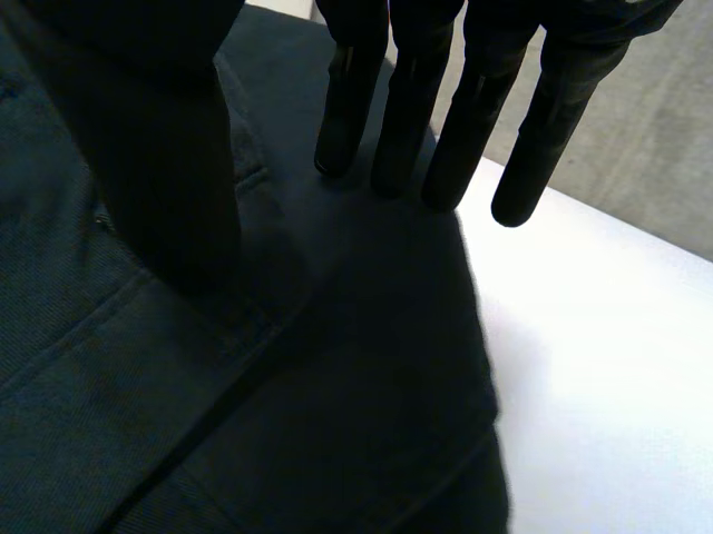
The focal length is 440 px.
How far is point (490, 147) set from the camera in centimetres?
59.9

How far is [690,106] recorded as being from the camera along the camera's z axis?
0.44 m

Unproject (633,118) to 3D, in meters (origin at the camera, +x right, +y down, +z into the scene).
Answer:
(0.310, -0.160, 0.480)

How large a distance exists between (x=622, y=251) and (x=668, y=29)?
24.2 cm

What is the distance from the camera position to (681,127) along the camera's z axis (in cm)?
45.2

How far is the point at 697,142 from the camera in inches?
17.53

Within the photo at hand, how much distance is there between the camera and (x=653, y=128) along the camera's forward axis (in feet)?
1.54

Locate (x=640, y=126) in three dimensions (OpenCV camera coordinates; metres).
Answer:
(0.315, -0.151, 0.477)

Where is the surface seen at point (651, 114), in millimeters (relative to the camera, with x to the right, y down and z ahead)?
(321, -161, 467)

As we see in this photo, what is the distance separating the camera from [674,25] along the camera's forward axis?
0.44 meters

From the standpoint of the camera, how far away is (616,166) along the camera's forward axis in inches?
19.72

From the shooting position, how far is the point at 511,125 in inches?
22.57

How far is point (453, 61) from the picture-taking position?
61.1cm

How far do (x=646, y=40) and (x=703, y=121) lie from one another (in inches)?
4.08
